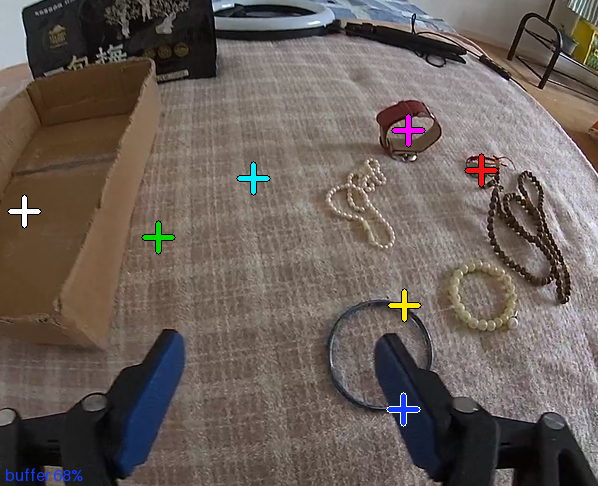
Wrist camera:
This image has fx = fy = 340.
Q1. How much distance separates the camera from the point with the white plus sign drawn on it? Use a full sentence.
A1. The point with the white plus sign drawn on it sits 21.9 centimeters from the camera.

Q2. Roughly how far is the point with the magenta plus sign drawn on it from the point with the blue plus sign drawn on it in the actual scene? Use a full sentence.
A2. The point with the magenta plus sign drawn on it and the point with the blue plus sign drawn on it are 30.6 centimeters apart.

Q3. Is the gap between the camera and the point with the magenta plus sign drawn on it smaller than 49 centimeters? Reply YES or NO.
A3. YES

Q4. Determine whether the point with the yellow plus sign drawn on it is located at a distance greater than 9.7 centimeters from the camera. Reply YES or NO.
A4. YES

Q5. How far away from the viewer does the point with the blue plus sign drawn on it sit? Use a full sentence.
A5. The depth at the point with the blue plus sign drawn on it is 8.4 centimeters.

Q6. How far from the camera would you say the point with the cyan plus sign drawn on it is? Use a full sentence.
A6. From where the picture was taken, the point with the cyan plus sign drawn on it is about 26.4 centimeters away.

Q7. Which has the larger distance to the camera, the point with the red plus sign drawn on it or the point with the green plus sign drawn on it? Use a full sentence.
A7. When the point with the red plus sign drawn on it and the point with the green plus sign drawn on it are compared by camera distance, the farther is the point with the red plus sign drawn on it.

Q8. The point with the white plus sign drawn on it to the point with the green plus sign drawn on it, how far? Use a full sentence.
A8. A straight line from the point with the white plus sign drawn on it to the point with the green plus sign drawn on it would be 13.9 centimeters long.

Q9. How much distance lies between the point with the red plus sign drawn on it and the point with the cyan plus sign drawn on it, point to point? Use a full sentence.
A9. The distance separating the point with the red plus sign drawn on it and the point with the cyan plus sign drawn on it is roughly 22.7 centimeters.

